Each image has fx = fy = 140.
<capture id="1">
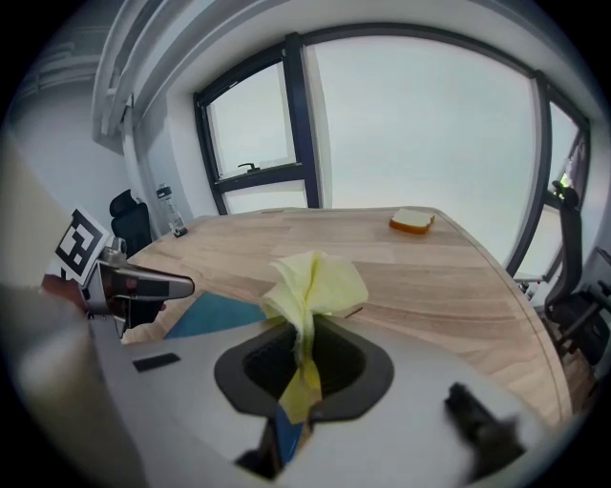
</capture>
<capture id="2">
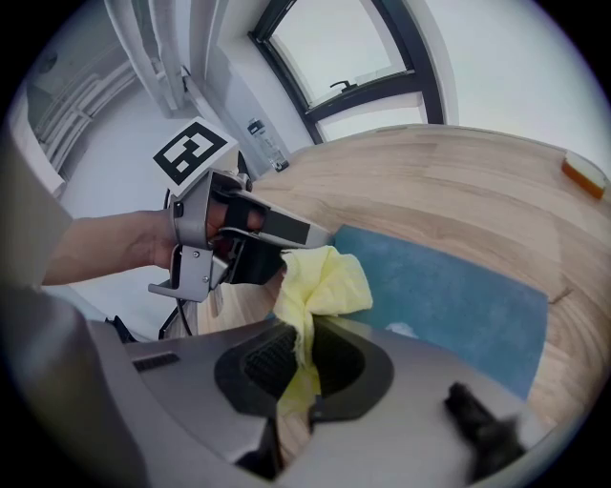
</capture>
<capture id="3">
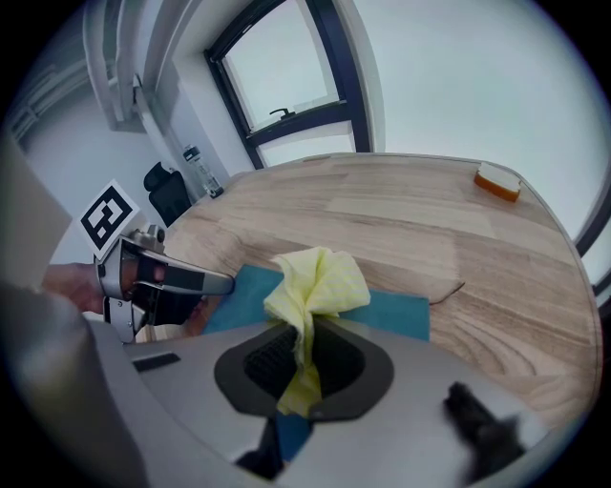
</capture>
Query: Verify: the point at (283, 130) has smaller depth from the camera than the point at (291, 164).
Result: No
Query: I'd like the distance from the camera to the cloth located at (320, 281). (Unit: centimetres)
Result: Depth: 10.6 cm.
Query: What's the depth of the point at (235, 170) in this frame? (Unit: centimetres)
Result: Roughly 99.7 cm from the viewpoint.
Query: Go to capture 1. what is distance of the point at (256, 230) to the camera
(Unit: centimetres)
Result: Depth: 44.6 cm.
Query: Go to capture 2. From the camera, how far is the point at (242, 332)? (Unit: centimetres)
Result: The depth is 7.0 cm.
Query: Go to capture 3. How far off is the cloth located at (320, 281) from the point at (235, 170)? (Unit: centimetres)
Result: 122.5 cm
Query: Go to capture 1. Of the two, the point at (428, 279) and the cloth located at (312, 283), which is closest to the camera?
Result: The cloth located at (312, 283) is closest.
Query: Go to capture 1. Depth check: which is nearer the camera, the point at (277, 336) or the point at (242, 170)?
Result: I'd say the point at (277, 336).
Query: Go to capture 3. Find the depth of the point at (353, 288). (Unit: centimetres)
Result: 10.6 cm or so.
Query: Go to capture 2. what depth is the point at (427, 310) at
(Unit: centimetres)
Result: It's about 7.6 cm away.
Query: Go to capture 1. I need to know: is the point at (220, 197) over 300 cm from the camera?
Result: No
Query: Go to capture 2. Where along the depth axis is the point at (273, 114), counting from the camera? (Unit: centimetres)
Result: Approximately 82.9 cm.
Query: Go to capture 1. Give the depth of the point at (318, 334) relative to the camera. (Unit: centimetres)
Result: The point at (318, 334) sits about 8.7 cm away.
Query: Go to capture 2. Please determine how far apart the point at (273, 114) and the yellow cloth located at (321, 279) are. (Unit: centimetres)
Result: roughly 123.8 cm
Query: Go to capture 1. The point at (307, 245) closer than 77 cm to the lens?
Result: Yes
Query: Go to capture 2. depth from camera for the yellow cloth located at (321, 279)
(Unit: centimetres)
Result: 10.9 cm, roughly.
